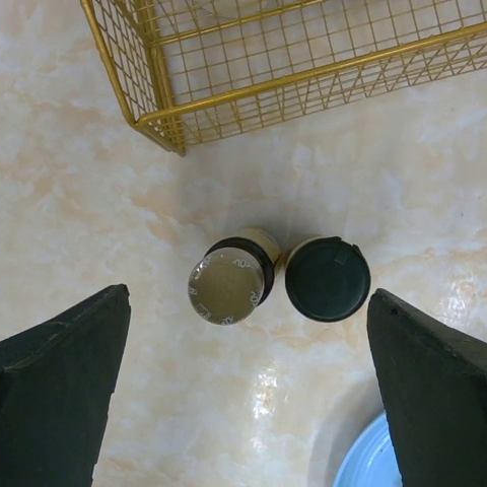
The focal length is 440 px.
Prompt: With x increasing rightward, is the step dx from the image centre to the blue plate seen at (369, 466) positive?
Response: Yes

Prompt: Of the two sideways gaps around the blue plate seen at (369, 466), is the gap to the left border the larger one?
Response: Yes

